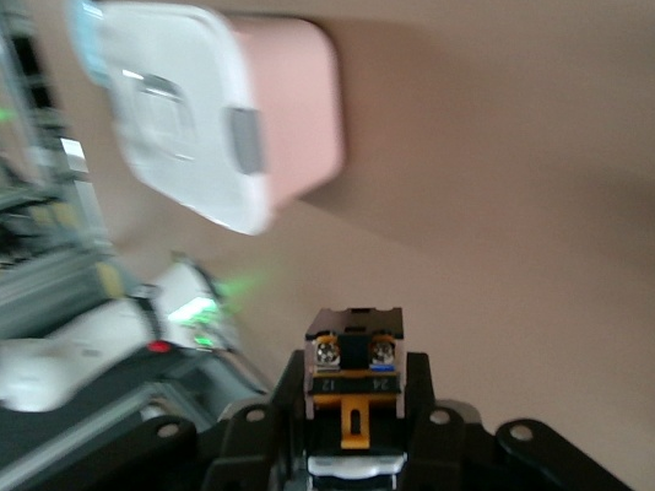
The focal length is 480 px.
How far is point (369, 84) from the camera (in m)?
0.54
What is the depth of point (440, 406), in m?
0.12
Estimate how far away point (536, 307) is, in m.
0.50
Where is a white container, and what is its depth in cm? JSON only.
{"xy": [226, 101], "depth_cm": 45.2}
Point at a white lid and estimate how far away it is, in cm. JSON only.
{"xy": [188, 117], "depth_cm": 52.2}
